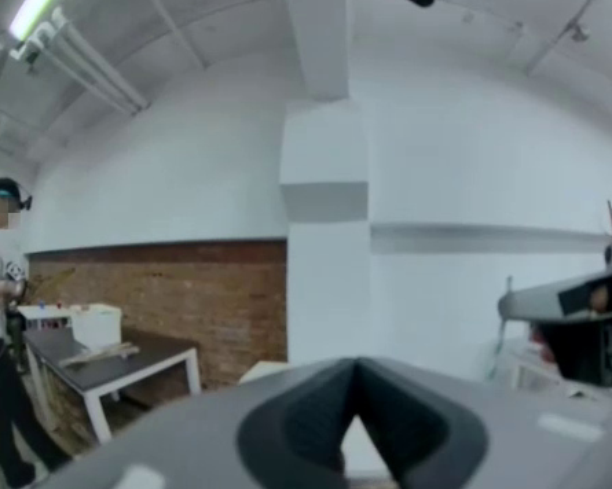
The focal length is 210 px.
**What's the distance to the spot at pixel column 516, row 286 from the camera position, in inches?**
About 34.4 in.

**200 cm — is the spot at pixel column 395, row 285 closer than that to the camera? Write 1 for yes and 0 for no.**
1

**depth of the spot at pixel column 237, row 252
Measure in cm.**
Approximately 131.4 cm.

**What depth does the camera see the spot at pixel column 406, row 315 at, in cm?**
Depth: 102.0 cm.

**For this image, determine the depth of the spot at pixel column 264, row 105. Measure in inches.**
Maybe 52.0 in.

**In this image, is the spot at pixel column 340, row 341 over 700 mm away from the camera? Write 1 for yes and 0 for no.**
1

